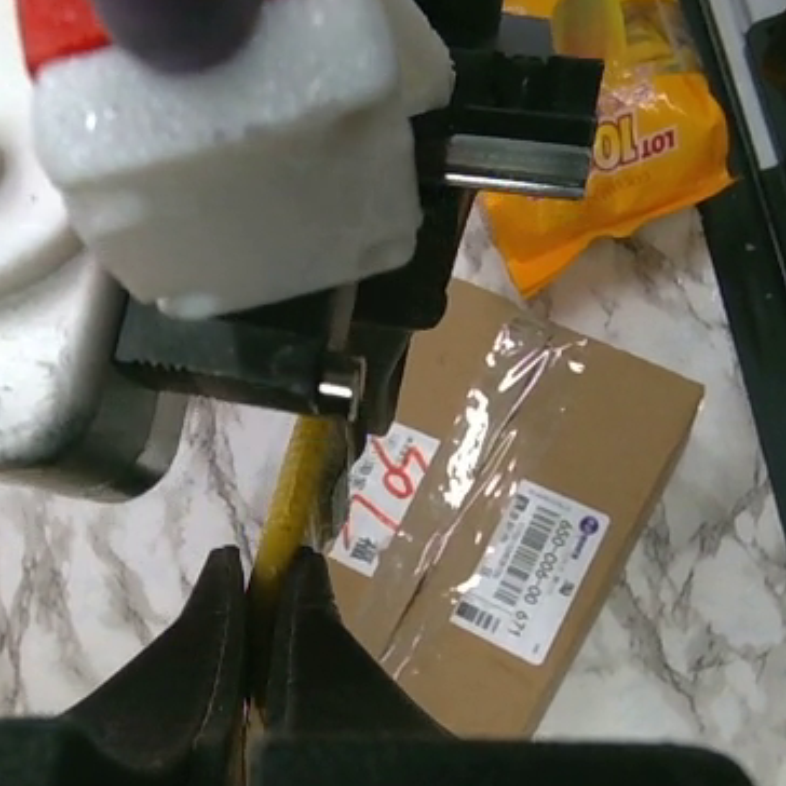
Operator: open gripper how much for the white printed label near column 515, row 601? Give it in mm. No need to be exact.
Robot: 44 millimetres.
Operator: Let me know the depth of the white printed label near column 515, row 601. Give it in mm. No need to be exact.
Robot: 392 millimetres.
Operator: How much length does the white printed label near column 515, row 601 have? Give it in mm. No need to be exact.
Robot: 75 millimetres.
